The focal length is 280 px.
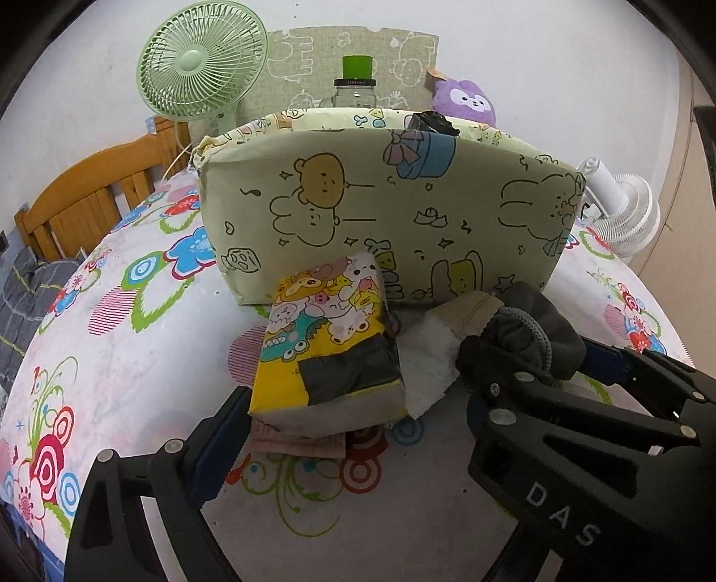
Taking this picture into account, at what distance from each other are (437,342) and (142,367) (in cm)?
16.9

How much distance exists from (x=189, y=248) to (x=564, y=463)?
0.28 meters

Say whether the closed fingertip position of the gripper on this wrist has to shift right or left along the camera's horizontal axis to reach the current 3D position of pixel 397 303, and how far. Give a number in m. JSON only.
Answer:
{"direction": "right", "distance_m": 0.021}

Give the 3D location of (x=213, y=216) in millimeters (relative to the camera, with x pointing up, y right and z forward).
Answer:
(44, -68, 108)

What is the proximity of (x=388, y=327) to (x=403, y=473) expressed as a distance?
0.201 ft

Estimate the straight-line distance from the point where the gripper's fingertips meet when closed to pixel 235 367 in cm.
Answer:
6.5

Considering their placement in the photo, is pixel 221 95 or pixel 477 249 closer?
pixel 477 249

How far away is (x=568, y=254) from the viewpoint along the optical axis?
8.69 inches

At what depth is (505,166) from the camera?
3.66 inches

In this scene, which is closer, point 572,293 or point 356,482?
point 356,482

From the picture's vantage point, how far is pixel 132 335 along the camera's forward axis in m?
0.14

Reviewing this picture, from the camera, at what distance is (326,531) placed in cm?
8.1

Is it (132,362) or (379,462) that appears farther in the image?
(132,362)

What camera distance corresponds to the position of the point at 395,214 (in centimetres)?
11.3

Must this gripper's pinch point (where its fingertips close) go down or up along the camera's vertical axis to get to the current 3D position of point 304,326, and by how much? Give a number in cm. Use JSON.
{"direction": "up", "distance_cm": 3.0}

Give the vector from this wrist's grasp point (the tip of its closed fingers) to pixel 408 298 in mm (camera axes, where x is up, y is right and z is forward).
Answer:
(43, 27, 21)

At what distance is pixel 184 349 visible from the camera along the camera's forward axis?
13.7 centimetres

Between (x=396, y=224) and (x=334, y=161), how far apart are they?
0.129 ft

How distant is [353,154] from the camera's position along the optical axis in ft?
0.30

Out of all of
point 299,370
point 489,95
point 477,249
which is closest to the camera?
point 299,370

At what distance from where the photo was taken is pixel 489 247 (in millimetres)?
125

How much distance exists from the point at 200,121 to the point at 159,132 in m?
0.10

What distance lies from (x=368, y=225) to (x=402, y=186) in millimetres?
23

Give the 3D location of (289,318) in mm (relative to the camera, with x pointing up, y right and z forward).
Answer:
(-2, -28, 108)

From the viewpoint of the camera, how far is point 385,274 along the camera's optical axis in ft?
0.45

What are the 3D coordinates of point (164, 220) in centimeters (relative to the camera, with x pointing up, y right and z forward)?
(11.1, -23.6, 25.6)

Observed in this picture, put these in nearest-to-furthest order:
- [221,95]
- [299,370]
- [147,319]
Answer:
1. [299,370]
2. [147,319]
3. [221,95]
